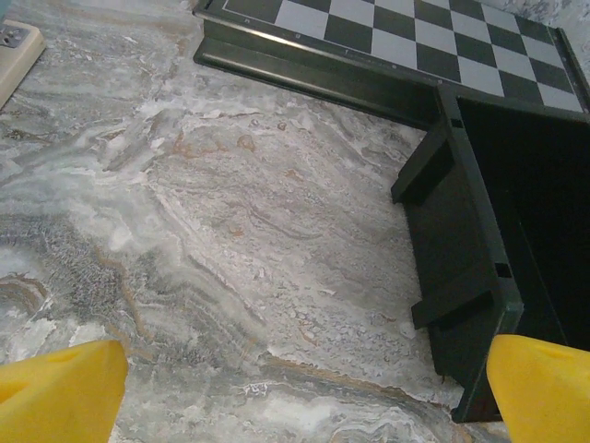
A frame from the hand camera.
the checkerboard seen at 416,37 is the destination; in depth from the camera, the black bin seen at 461,249 goes farther
best vertical move in the frame to get away from the checkerboard seen at 416,37: down
Direction to move the gripper sideways, away from the checkerboard seen at 416,37: left.
The way the checkerboard seen at 416,37 must go, vertically in the frame, to land at the black bin seen at 461,249 is down.
The gripper lines up with the black bin seen at 461,249 by moving to the right.
